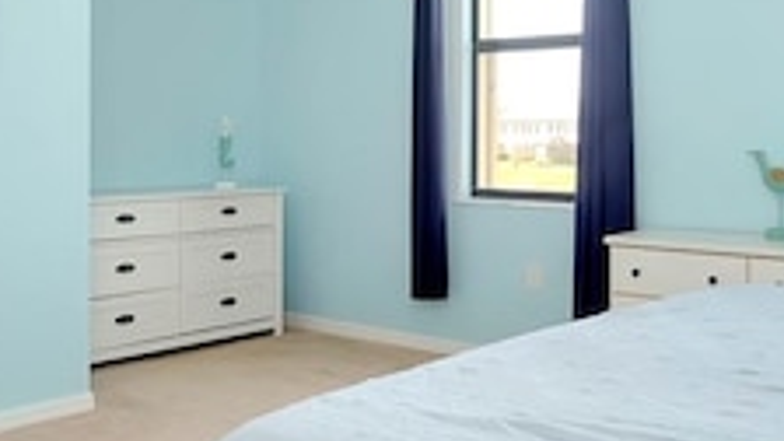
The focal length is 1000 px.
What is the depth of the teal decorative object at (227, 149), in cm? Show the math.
Endpoints: (225, 117), (225, 189)
Physical size ≈ 40.5 cm
Size in pixels = 189 - 117 = 72 px
Distance from the camera = focal length × physical size / size in pixels = 1000 × 40.5 / 72 = 562.5 cm
